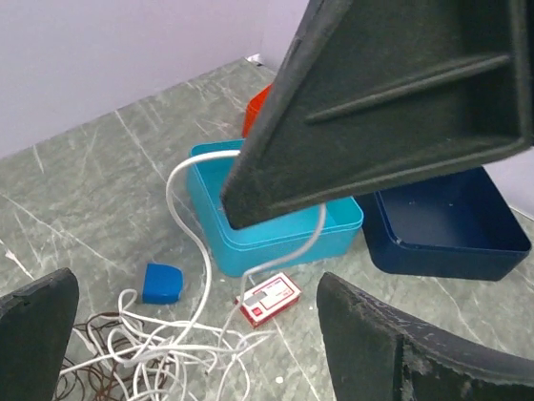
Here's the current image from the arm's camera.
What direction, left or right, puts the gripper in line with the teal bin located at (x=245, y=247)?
Right
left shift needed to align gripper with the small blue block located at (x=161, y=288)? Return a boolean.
True
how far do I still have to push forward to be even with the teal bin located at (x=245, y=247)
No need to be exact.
20 centimetres
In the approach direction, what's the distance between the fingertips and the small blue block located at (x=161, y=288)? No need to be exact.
16 centimetres
